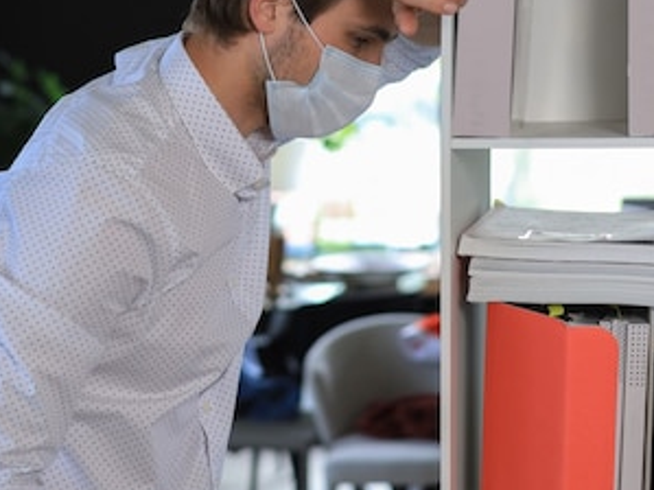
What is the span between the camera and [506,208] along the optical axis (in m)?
2.57

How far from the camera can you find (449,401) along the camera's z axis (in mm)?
2301

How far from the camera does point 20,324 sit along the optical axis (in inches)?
73.7

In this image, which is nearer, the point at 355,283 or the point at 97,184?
the point at 97,184

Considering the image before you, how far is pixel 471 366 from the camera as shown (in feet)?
8.40

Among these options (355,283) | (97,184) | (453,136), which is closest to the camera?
(97,184)

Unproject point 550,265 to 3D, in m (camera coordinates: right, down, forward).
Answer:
(0.27, 0.02, 2.32)

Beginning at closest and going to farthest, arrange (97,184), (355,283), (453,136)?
(97,184) < (453,136) < (355,283)

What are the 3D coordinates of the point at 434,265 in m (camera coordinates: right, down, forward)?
(0.42, 0.08, 7.47)

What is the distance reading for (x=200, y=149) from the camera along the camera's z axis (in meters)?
2.06

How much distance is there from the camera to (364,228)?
8285 millimetres

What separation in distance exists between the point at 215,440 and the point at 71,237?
0.40m

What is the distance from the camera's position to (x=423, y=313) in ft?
22.6

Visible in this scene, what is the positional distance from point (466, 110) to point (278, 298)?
4.48 metres

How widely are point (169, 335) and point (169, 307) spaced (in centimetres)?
3

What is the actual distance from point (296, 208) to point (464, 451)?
5.81m

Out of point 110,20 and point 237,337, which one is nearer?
point 237,337

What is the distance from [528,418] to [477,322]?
18.3 inches

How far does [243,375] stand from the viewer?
5.77m

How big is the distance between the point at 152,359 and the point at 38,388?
0.71 feet

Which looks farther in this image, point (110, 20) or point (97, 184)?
point (110, 20)

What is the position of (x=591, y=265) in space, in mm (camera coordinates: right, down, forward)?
(317, 25, 2309)

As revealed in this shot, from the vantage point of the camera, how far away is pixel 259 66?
2.10 m
